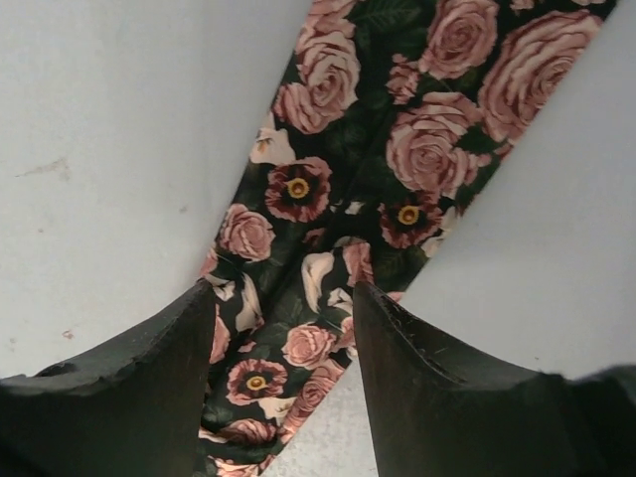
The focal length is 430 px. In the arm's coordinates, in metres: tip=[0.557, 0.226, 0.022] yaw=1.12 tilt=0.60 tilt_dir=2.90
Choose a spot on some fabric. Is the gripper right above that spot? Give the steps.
Fabric: at (421, 79)
Going straight down, the gripper lands at: (282, 289)
Offset right in the picture ~ 0.042 m
Offset up in the picture ~ 0.068 m
Picture right, in the arm's axes = (cos(yaw), sin(yaw)) = (cos(1.12), sin(1.12)) = (0.436, 0.900)
Picture up, in the arm's axes = (-sin(yaw), cos(yaw)) = (-0.900, 0.436)
Move = offset right * picture right + offset up * picture up = 0.042 * (0.436, 0.900) + 0.068 * (-0.900, 0.436) = (-0.043, 0.067) m
New position = tip + move = (0.557, 0.226) + (-0.043, 0.067) = (0.514, 0.293) m
Length of the move = sqrt((-0.043)**2 + 0.067**2) = 0.080 m
Lined up (within 0.02 m)? 0.080 >= 0.02, so no
